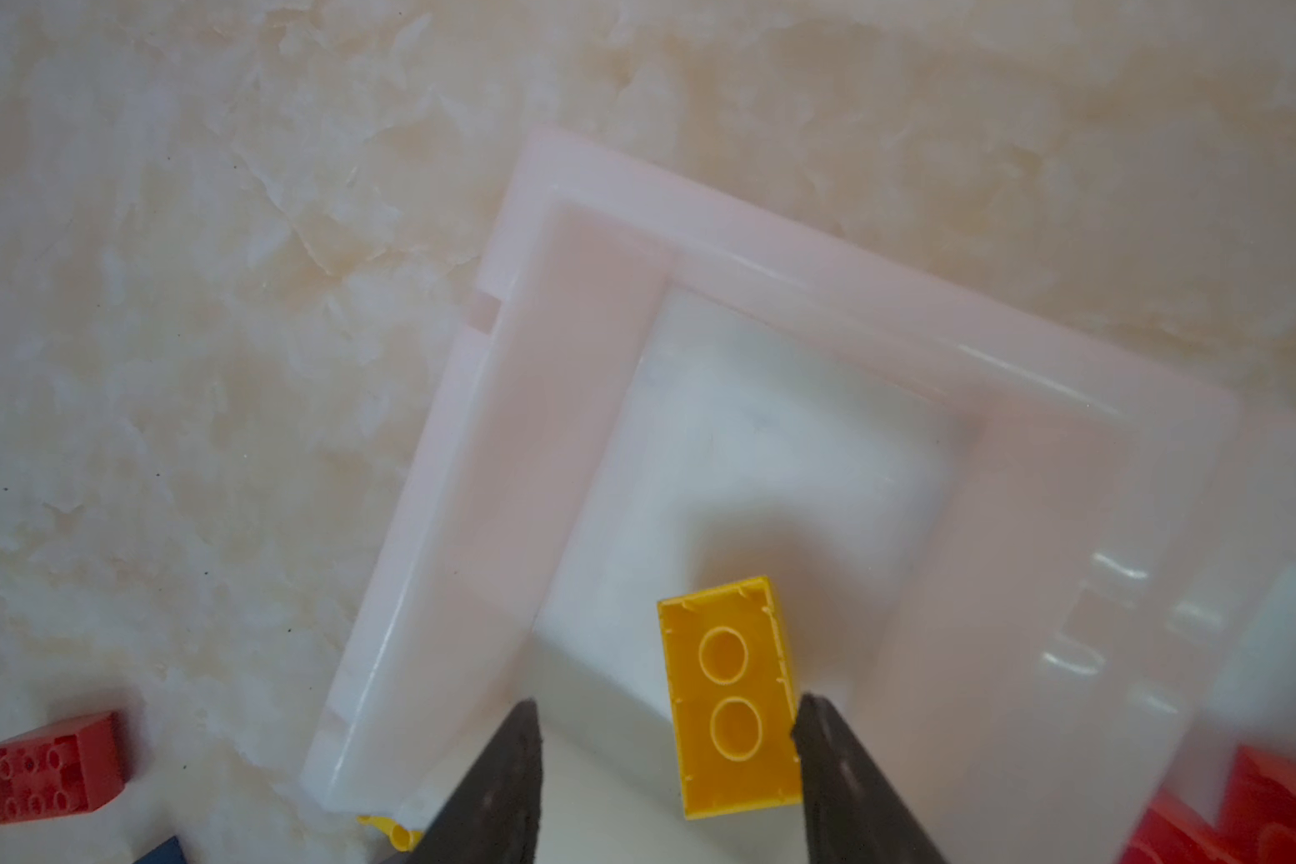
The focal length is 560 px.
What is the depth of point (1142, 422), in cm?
8.0
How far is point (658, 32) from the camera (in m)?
0.180
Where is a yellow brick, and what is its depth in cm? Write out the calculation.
Location: (729, 671)
Edges: (671, 705), (795, 689)
Size in pixels = sqrt((795 - 671)^2 + (705 - 689)^2) = 125 px
True size ≈ 3.3 cm
Distance = focal length * true size / size in pixels = 560 * 3.3 / 125 = 14.8 cm
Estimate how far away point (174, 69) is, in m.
0.237
